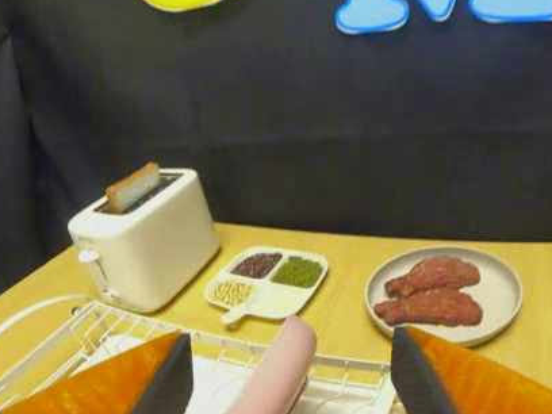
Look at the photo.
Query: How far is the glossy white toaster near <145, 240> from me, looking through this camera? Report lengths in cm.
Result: Roughly 59.0 cm.
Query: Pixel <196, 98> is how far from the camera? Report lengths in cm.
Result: It's about 77.9 cm away.
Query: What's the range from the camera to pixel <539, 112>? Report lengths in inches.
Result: About 21.5 in from the camera.
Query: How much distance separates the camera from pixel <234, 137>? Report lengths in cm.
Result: It's 78.3 cm away.
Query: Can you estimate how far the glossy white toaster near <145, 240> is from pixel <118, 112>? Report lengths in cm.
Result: Straight line: 41.5 cm.
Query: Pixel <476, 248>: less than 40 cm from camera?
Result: no
